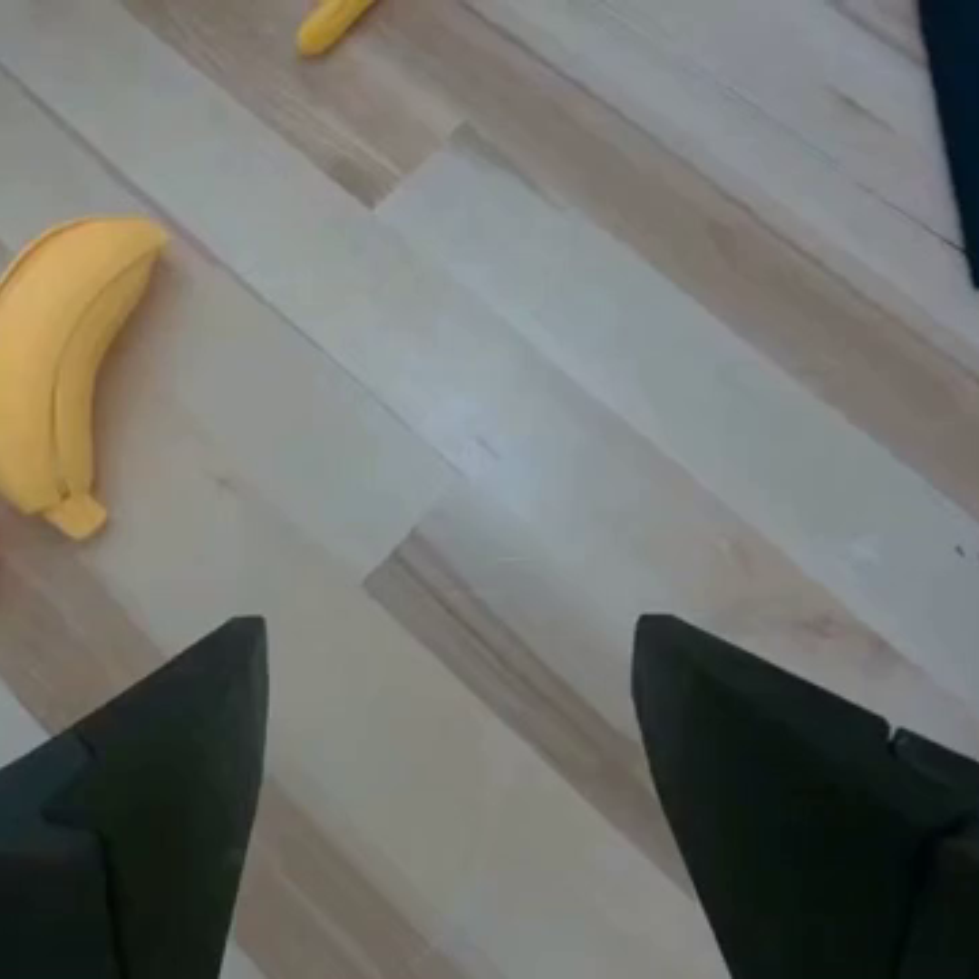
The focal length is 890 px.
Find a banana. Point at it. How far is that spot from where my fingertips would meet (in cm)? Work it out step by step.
Where the fingertips would meet: pixel (455, 646), depth ≈ 10.9 cm
Banana: pixel (69, 289), depth ≈ 24.6 cm
Forward = object depth - fingertip depth = 24.6 - 10.9 = 13.7 cm
Right of the fingertips ≈ -9.4 cm
Down from the fingertips ≈ -7.6 cm
Straight-line distance = √(forward² + right² + down²) = √(13.7² + (-9.4)² + (-7.6)²) = 18.3 cm
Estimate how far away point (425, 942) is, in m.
0.228
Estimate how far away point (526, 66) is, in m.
0.289
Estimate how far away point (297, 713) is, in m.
0.243
